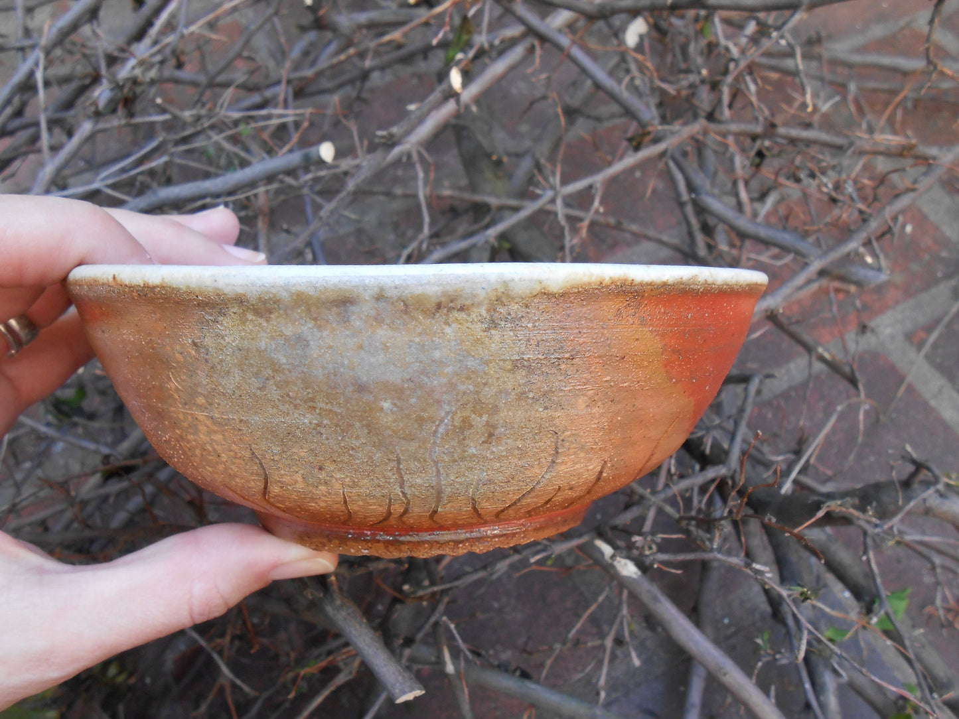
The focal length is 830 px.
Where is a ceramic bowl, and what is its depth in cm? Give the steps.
Position in the image: (417, 389)
Edges: (115, 383), (719, 383)
Size in pixels = 719 - 115 = 604 px
True size ≈ 13.4 cm
Depth = focal length * true size / size in pixels = 830 * 13.4 / 604 = 18.4 cm
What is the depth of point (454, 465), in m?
0.19
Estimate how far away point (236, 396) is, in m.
0.18
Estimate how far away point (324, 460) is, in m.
0.19
